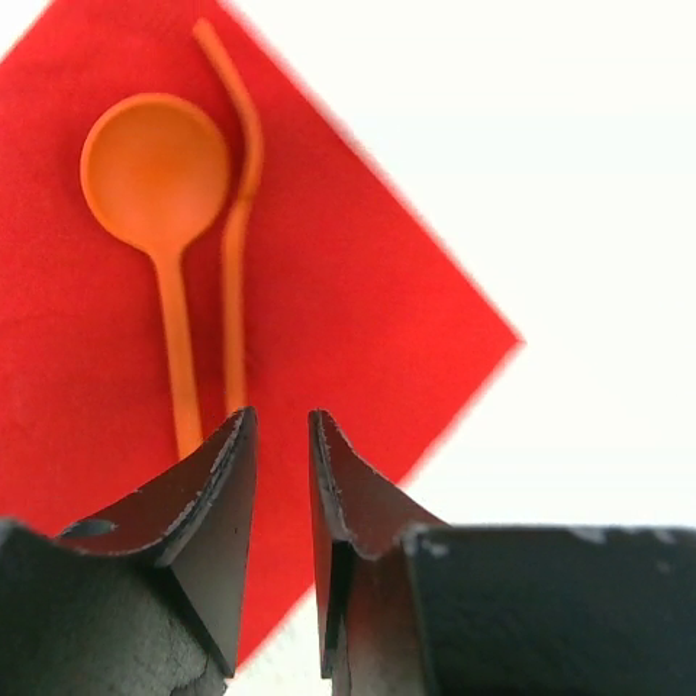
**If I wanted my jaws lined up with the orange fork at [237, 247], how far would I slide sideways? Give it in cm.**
left: 2 cm

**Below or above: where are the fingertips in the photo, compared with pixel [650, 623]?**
above

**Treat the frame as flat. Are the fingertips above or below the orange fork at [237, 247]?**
below

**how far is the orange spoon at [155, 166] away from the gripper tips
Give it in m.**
0.08 m

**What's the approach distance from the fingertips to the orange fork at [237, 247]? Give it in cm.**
6 cm

